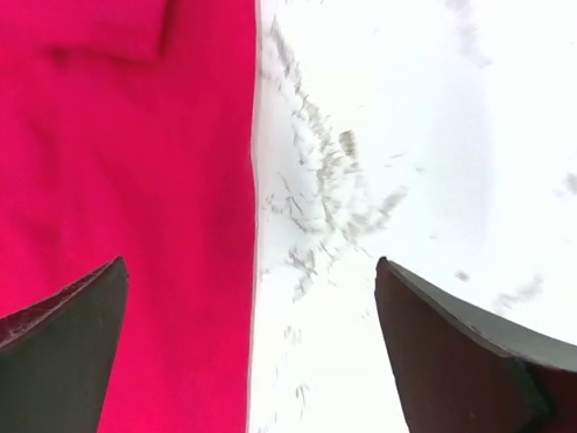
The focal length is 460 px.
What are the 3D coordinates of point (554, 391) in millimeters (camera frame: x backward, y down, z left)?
(-64, 24, -36)

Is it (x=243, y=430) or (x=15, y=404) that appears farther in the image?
(x=243, y=430)

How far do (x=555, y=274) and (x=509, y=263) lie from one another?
27 mm

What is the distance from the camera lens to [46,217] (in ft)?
0.733

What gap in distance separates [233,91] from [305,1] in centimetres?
6.2

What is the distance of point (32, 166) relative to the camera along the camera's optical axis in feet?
0.725

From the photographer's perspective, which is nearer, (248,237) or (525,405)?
(525,405)

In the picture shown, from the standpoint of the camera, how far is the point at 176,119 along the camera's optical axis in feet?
0.754

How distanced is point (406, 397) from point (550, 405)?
0.063 metres

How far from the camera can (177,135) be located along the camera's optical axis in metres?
0.230

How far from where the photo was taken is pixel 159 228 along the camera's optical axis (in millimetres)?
231

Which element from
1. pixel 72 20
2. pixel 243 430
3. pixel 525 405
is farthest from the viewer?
pixel 243 430

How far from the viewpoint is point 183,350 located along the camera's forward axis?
23.6 cm

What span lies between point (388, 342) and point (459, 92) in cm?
16.4

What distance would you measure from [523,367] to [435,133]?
0.196 meters

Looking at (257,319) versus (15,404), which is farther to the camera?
(257,319)

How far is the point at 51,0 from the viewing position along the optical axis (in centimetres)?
21.2

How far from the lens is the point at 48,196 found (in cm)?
22.3

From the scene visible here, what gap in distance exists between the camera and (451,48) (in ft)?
0.817

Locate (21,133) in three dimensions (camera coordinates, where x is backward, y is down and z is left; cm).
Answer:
(-21.9, -4.2, 13.5)

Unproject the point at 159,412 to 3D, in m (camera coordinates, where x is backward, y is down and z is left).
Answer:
(-0.235, 0.103, 0.068)

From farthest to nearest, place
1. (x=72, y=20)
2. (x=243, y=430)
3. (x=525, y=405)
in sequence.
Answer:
(x=243, y=430)
(x=72, y=20)
(x=525, y=405)

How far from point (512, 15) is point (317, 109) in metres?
0.118
